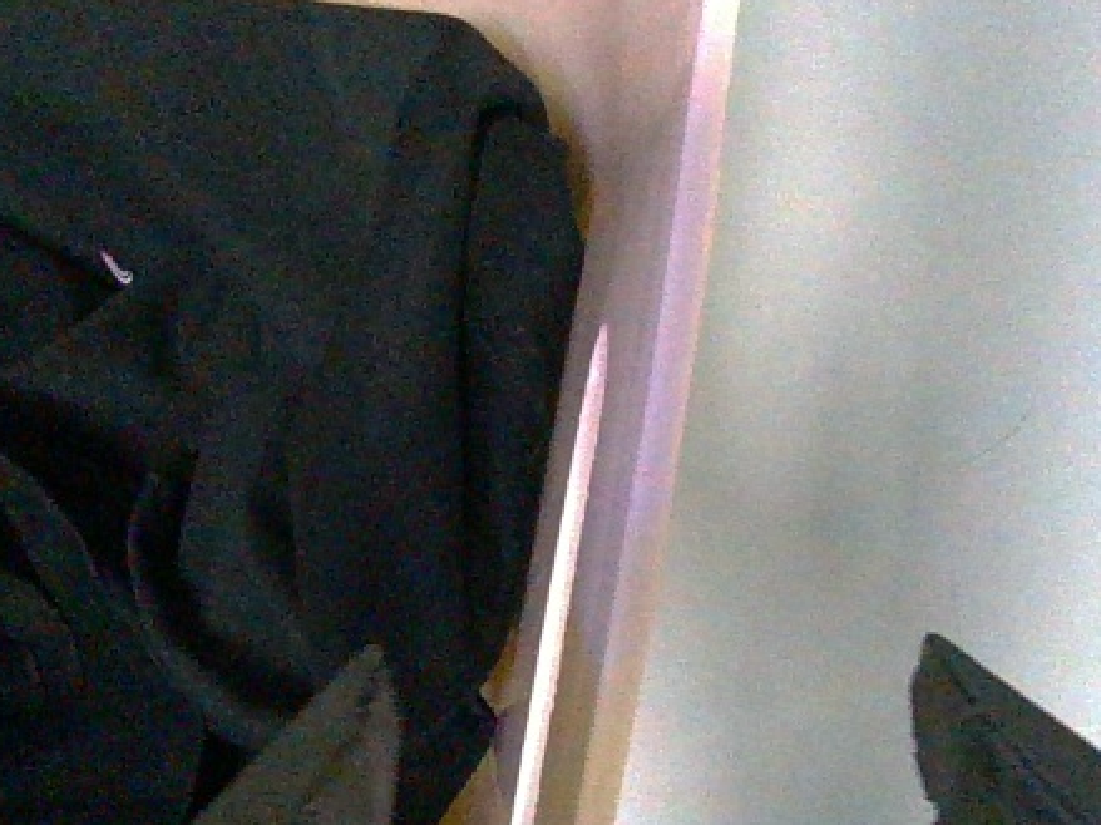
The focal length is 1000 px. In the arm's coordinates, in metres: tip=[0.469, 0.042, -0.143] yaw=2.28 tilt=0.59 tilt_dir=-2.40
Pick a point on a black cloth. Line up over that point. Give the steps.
Black cloth: pixel (124, 384)
Spot straight below the gripper: (628, 667)
Offset right in the image ~ -0.112 m
Offset up in the image ~ 0.043 m
Image right, in the arm's axes = (cos(yaw), sin(yaw)) = (cos(2.28), sin(2.28)) = (-0.651, 0.759)
Image up, in the arm's axes = (-sin(yaw), cos(yaw)) = (-0.759, -0.651)
Move = offset right * image right + offset up * image up = -0.112 * (-0.651, 0.759) + 0.043 * (-0.759, -0.651) = (0.040, -0.113) m
Target = tip + move = (0.469, 0.042) + (0.040, -0.113) = (0.509, -0.071) m
Length of the move = sqrt(0.040**2 + (-0.113)**2) = 0.120 m
Lined up to begin with (within 0.02 m)? 0.120 >= 0.02, so no
